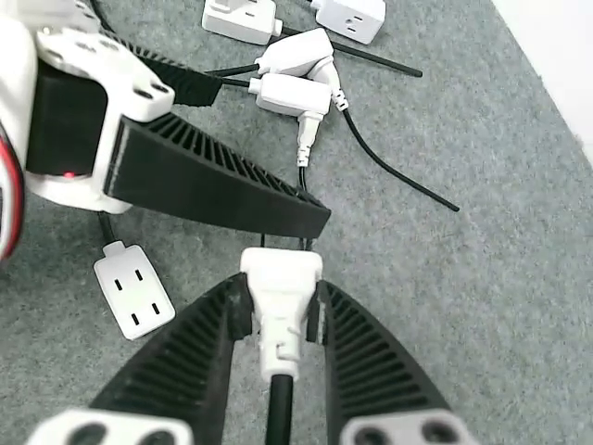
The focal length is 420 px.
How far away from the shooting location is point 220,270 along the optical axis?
27.7 centimetres

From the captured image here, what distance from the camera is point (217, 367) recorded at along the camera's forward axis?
93mm

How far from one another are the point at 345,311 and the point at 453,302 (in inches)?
9.79

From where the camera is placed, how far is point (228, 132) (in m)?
0.295

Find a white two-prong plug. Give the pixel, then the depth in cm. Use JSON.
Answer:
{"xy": [278, 320], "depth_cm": 12.0}

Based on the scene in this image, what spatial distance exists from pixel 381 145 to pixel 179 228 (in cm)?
17.2

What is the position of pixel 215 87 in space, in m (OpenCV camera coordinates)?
(-0.042, -0.063, 0.196)

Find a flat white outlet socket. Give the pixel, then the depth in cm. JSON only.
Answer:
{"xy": [133, 295], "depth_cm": 23.7}

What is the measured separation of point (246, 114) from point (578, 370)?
14.02 inches

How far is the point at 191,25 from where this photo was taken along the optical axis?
30.0cm

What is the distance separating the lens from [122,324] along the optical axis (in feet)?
0.764

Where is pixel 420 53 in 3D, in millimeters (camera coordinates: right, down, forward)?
(101, -150, 370)

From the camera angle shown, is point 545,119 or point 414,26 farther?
point 545,119

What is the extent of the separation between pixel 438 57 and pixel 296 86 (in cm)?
16.4

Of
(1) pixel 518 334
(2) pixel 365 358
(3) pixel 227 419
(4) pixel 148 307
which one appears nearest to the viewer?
(2) pixel 365 358

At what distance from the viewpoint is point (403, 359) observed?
3.68 inches

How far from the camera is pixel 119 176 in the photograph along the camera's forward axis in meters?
0.118

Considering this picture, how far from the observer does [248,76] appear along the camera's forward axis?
1.011 ft

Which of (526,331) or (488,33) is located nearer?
(526,331)
